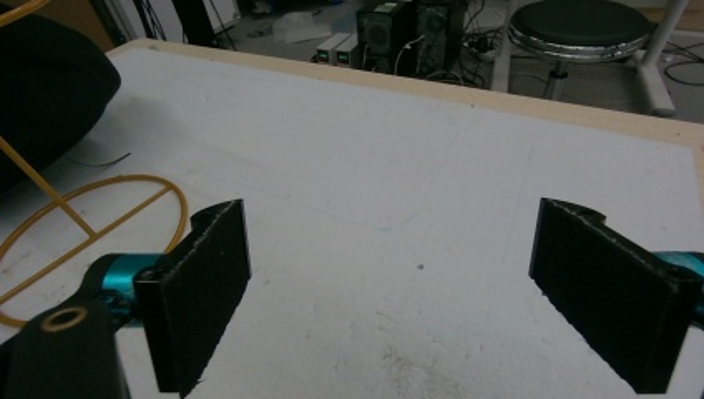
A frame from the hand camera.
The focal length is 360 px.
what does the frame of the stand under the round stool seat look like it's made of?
It looks like metal.
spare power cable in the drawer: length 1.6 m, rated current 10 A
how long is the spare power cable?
1.6 m
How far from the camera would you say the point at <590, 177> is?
302 mm.
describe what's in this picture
Two black gripper jaws are open over a mostly empty white tabletop, with a yellow-orange wire ring and a dark object on the left, and a stool and electronic equipment on the floor behind.
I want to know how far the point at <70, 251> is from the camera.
295 mm.
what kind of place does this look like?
It looks like a lab or workshop, with equipment and cables on the floor.
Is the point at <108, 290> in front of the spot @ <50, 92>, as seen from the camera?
Yes.
